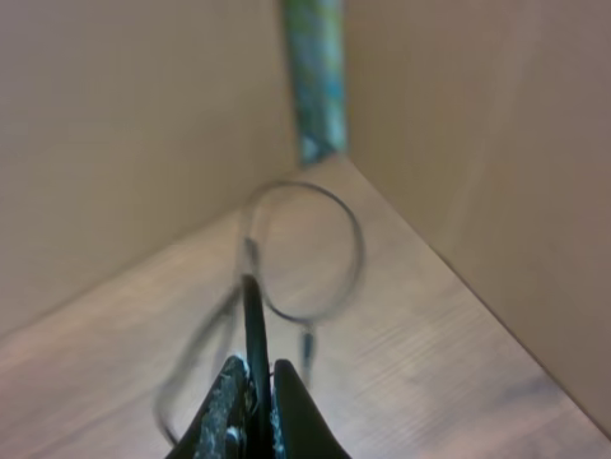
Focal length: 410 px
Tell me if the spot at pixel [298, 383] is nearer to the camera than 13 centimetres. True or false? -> true
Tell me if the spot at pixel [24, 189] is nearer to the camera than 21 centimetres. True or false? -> false
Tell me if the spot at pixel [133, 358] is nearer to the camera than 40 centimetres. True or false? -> false
